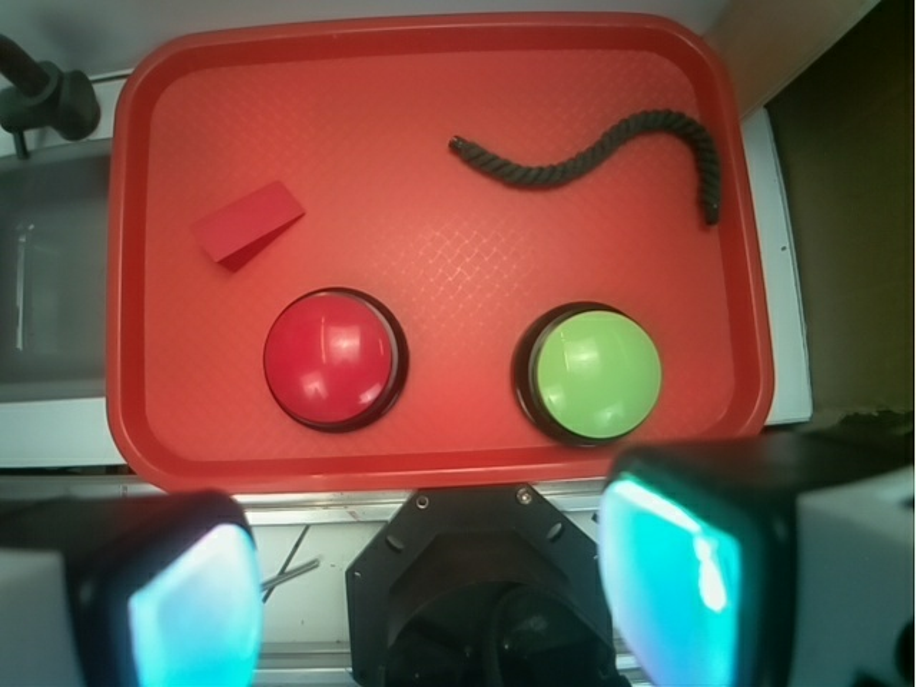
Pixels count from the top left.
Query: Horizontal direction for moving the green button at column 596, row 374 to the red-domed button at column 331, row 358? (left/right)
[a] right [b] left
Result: b
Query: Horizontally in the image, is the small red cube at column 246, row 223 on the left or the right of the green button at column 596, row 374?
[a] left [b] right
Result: a
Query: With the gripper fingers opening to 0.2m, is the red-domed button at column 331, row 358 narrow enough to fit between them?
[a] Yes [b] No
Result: a
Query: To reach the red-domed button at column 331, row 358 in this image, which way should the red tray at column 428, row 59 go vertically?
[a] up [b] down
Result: b
